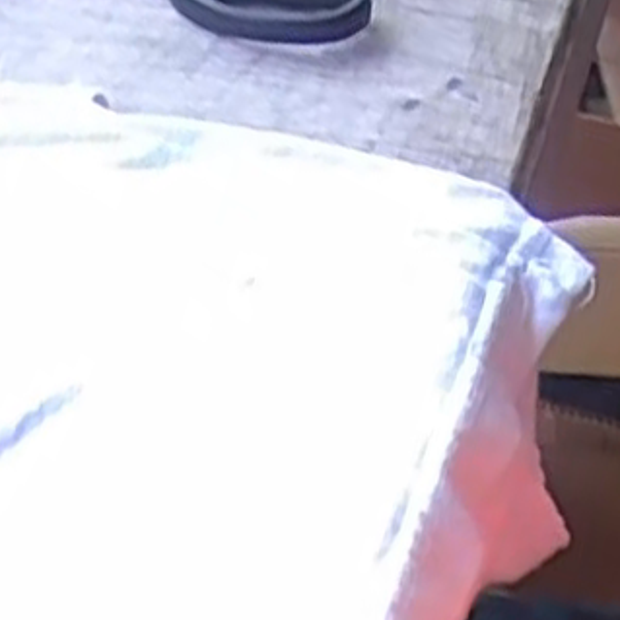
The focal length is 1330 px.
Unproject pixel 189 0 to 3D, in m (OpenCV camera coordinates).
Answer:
(-0.037, -0.095, 0.410)

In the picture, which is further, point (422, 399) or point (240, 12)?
point (240, 12)

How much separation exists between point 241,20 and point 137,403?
0.16 m

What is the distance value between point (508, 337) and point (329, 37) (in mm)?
131

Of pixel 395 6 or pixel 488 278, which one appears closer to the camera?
pixel 488 278

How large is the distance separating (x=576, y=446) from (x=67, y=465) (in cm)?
58.3

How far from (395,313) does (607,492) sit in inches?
22.43

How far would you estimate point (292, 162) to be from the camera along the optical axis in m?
0.34

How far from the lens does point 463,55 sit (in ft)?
1.31

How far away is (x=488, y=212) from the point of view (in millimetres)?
338

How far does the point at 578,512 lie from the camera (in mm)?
865

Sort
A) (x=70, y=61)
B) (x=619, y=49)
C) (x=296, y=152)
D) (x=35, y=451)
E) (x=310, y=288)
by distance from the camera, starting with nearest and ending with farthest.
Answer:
1. (x=35, y=451)
2. (x=310, y=288)
3. (x=296, y=152)
4. (x=70, y=61)
5. (x=619, y=49)

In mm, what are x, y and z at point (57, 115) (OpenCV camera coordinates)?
(-68, -52, 361)

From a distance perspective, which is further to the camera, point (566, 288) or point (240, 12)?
point (240, 12)

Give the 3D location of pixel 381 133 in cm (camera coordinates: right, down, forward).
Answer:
(2.0, -4.9, 36.8)

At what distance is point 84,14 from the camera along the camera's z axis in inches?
16.48

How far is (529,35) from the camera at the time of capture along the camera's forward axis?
409mm

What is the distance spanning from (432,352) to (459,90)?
11.4cm

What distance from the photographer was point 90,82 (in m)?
0.38

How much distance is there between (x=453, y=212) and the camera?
0.34 metres

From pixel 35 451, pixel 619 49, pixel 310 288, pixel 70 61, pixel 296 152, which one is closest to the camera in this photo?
pixel 35 451

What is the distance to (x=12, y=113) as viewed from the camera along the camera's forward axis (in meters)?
0.36
